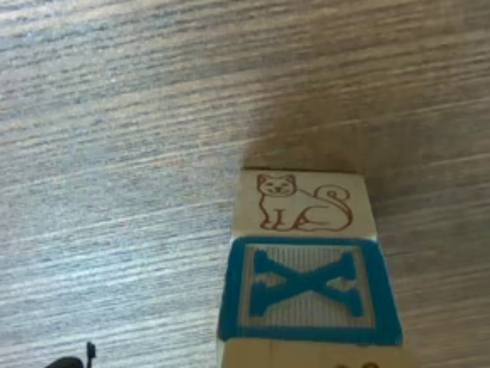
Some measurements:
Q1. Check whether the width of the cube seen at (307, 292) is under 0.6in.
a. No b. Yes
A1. a

